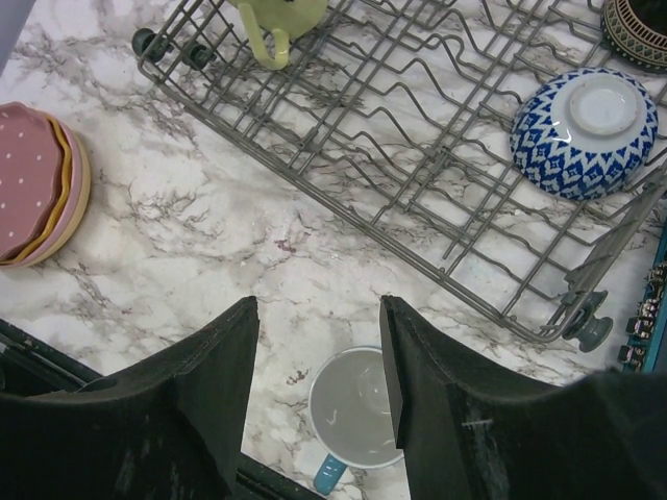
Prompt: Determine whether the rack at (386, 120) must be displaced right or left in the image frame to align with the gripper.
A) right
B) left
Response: B

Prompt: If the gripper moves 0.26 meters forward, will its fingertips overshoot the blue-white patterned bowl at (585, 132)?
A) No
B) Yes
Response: B

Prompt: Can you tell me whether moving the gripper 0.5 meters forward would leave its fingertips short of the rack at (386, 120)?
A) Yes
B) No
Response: B

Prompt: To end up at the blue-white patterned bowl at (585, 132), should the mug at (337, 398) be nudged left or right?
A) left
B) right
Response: B

